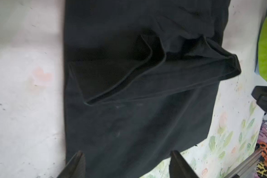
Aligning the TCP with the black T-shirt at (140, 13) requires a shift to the right.
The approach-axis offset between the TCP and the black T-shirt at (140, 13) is 13 centimeters.
